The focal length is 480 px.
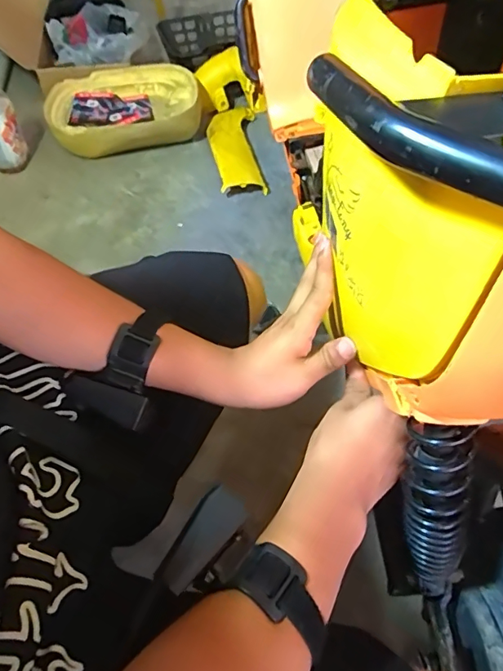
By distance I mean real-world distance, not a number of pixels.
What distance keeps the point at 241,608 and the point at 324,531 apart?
75mm

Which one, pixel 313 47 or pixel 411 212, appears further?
pixel 313 47

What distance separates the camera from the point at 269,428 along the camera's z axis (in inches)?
29.12

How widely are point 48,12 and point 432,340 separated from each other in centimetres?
170.7

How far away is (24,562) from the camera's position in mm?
311

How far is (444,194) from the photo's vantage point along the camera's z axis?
0.199 m

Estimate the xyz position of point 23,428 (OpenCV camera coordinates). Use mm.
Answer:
(-182, 74, 381)

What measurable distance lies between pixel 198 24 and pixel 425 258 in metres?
1.522

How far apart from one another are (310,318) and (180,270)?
254 millimetres

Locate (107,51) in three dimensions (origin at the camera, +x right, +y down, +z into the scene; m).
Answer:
(-0.410, -0.807, 1.360)

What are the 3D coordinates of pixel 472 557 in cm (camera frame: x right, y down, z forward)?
(21.6, 21.6, 46.7)

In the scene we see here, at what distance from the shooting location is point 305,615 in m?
0.280

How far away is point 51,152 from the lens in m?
1.192

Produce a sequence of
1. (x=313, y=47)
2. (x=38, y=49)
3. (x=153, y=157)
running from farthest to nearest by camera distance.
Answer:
(x=38, y=49)
(x=153, y=157)
(x=313, y=47)

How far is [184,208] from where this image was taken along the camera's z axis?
3.570 feet

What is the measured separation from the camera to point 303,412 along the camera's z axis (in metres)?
0.736

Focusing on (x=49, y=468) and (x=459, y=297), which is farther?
(x=49, y=468)

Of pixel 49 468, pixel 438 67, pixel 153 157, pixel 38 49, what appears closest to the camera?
pixel 438 67

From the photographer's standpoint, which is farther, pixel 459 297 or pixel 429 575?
pixel 429 575

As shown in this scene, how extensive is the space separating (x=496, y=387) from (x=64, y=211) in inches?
41.00

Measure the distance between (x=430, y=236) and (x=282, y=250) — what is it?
78.9cm

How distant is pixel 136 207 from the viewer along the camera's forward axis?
1086 mm

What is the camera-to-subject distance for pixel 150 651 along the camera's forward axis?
0.879ft
